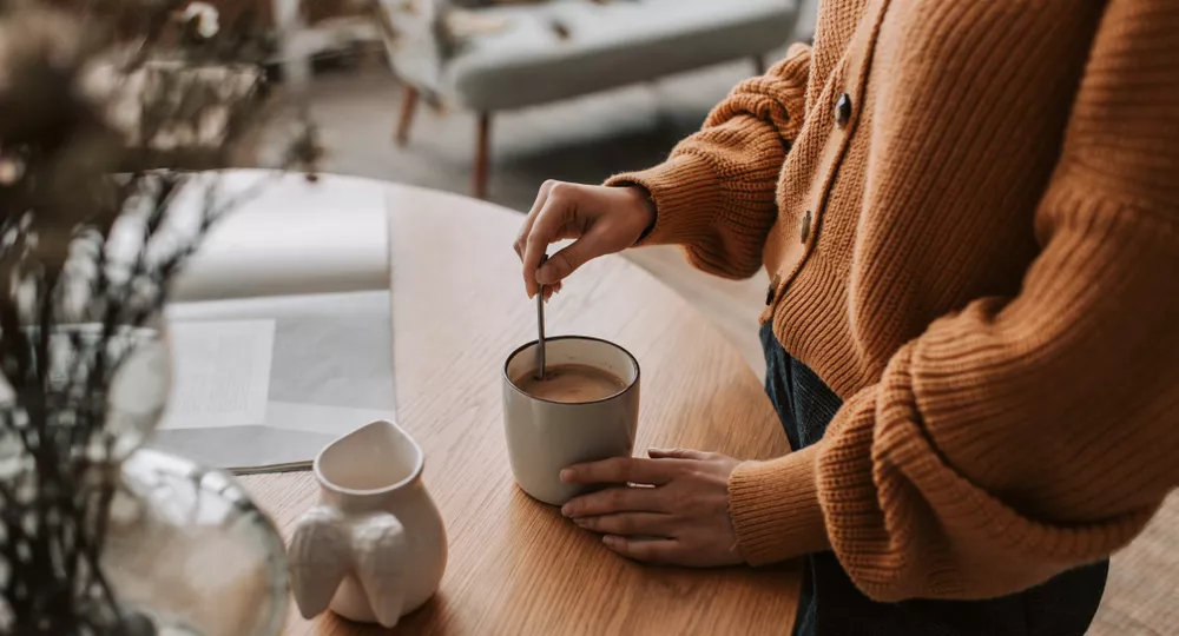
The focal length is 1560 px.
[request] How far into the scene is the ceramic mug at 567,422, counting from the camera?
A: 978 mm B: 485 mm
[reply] A
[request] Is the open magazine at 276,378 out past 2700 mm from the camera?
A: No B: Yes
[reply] A
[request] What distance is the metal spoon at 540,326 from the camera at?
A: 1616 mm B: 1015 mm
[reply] B
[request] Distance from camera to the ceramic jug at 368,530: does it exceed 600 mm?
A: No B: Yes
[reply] B
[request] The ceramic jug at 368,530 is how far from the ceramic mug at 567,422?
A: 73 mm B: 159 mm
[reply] B
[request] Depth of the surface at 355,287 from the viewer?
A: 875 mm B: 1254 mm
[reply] B
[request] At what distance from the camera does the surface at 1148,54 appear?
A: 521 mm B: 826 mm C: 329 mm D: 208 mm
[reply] B
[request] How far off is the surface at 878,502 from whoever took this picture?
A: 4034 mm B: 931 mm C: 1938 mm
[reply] B
